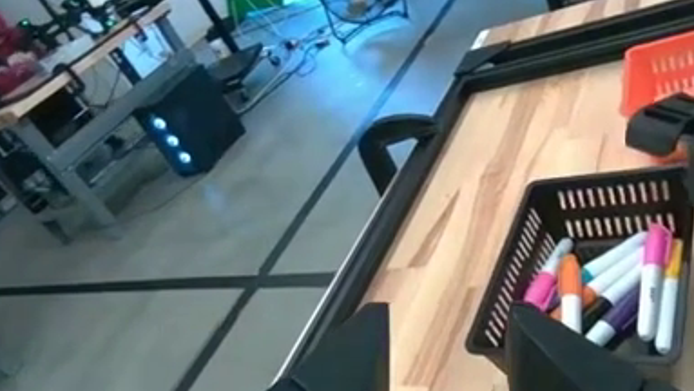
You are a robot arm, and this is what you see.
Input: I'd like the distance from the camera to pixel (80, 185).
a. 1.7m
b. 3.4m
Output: b.
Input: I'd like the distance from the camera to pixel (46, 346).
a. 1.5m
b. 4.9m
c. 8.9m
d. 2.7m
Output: d.
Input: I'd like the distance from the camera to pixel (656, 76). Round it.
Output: 0.5m
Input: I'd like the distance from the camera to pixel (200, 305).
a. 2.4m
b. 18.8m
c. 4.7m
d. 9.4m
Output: a.
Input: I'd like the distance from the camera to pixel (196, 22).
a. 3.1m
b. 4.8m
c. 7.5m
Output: b.
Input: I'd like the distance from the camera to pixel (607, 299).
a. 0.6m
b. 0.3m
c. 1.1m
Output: b.
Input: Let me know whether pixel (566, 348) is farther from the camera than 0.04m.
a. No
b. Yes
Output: b.
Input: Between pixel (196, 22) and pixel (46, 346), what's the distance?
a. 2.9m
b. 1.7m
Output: a.
